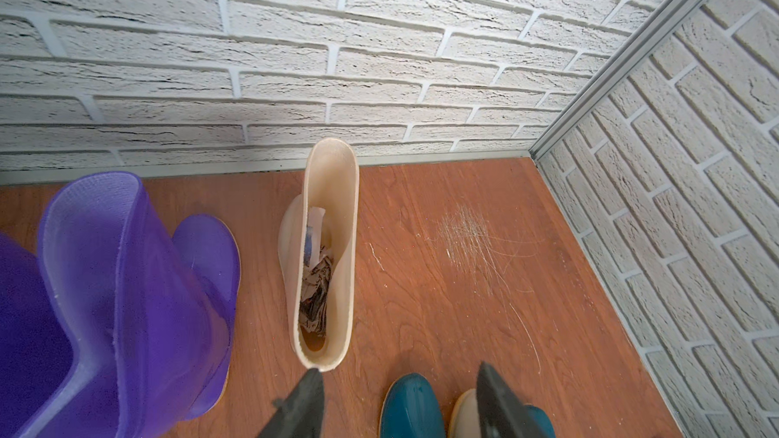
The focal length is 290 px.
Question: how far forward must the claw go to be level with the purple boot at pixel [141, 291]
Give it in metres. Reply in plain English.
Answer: The approach-axis offset between the TCP and the purple boot at pixel [141, 291] is 0.075 metres.

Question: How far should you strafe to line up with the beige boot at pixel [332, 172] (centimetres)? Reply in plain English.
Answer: The side-to-side move that centers the gripper on the beige boot at pixel [332, 172] is 6.4 centimetres left.

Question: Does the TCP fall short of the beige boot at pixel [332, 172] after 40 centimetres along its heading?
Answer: No

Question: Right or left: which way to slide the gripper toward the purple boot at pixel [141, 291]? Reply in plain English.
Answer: To reach the purple boot at pixel [141, 291], the hand has to go left.

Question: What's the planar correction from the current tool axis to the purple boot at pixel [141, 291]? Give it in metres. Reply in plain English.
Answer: To line the gripper up with the purple boot at pixel [141, 291] in its own frame, it should move 0.158 metres left and 0.032 metres down.

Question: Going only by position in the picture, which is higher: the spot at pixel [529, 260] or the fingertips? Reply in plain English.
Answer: The spot at pixel [529, 260] is higher in the picture.

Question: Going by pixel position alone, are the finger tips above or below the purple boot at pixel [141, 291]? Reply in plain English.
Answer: In the photo, the finger tips are below the purple boot at pixel [141, 291].

